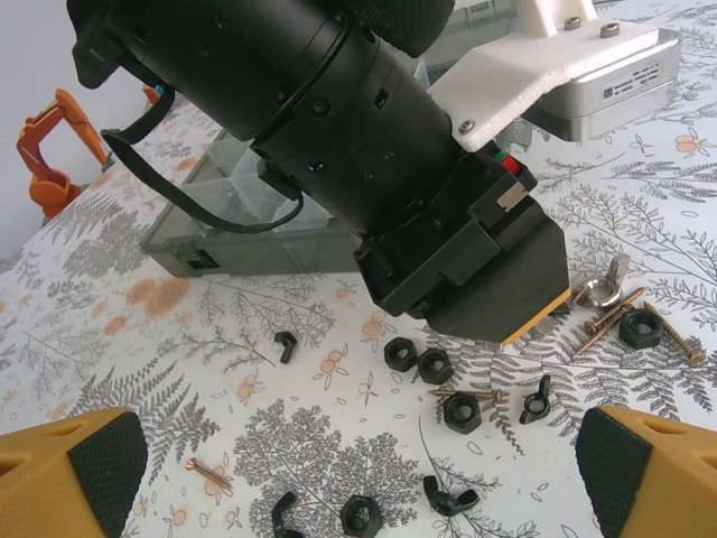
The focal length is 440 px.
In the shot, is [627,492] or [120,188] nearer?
[627,492]

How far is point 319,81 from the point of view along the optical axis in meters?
0.123

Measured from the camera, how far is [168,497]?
0.265 m

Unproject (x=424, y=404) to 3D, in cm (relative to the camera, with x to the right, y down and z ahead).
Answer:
(3.5, 7.5, 24.2)

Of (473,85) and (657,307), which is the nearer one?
(473,85)

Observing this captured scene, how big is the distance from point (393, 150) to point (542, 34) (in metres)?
0.077

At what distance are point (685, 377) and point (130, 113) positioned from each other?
0.853 m

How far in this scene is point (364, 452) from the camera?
23.8 centimetres

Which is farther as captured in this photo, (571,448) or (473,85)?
(571,448)

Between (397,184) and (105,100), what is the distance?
771 mm

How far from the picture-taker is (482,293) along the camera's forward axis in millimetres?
163

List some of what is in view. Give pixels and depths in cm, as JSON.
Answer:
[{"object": "lone brass screw", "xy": [207, 474], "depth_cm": 26.1}]

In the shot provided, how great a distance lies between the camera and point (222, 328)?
344mm

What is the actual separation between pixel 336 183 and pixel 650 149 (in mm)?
260

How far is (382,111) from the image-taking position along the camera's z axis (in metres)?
0.135

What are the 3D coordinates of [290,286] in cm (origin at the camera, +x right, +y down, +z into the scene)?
(-5.4, 1.4, 34.5)

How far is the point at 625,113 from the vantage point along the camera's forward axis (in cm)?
15.0

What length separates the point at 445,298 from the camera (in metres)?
0.168
